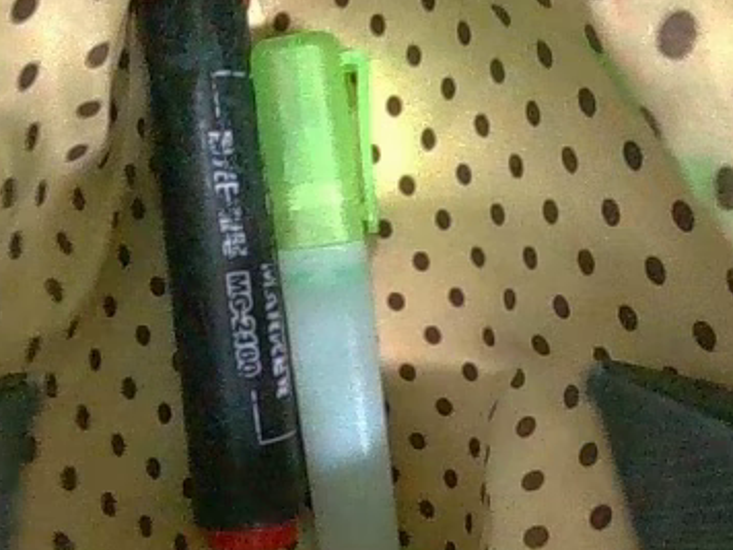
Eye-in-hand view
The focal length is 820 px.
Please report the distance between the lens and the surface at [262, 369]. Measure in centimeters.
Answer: 12.2 centimeters.
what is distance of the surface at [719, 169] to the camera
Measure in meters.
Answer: 0.072 meters.
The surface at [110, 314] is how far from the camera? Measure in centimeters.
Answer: 12.4 centimeters.
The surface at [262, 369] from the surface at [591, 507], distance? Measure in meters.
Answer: 0.050 meters.
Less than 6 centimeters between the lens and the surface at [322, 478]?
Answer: No.
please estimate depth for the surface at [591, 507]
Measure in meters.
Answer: 0.103 meters.
